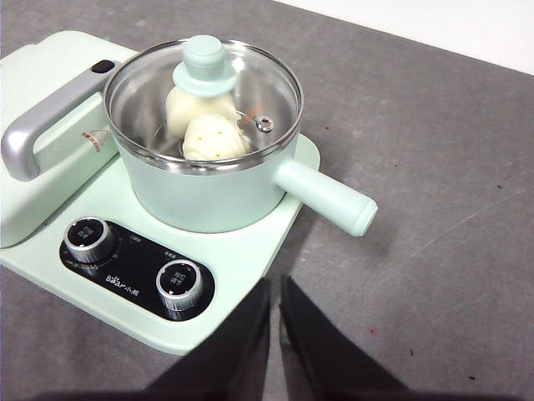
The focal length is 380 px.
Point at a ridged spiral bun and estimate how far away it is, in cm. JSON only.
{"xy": [215, 138], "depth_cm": 30.1}
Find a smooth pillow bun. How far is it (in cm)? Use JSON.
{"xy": [185, 108], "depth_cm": 32.9}
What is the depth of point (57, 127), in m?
0.326
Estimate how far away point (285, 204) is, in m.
0.357
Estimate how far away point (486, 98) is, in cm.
57.7
